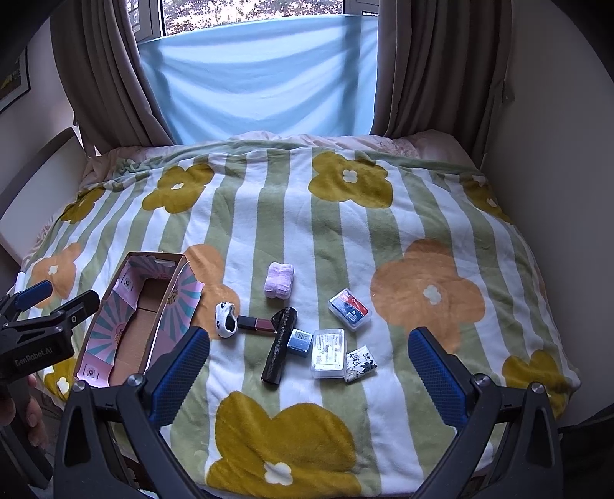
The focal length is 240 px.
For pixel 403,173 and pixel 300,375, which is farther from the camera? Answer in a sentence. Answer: I think pixel 403,173.
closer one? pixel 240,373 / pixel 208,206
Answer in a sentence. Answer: Pixel 240,373 is in front.
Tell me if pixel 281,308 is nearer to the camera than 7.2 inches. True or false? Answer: false
